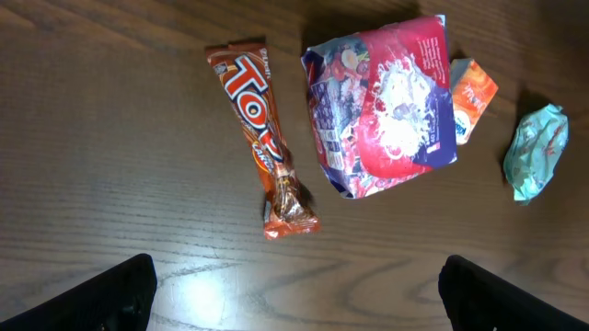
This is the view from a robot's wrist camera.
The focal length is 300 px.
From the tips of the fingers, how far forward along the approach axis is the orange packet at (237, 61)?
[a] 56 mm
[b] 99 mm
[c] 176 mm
c

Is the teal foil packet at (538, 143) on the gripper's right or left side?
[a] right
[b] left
a

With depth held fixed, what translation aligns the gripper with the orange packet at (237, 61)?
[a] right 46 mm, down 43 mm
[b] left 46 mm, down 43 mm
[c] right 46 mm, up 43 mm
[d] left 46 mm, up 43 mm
d

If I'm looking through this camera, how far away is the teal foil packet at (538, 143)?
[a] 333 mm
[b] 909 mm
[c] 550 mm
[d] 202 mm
a

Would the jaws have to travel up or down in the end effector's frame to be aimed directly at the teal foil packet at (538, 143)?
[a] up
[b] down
b

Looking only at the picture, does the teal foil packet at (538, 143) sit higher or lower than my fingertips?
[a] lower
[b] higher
b

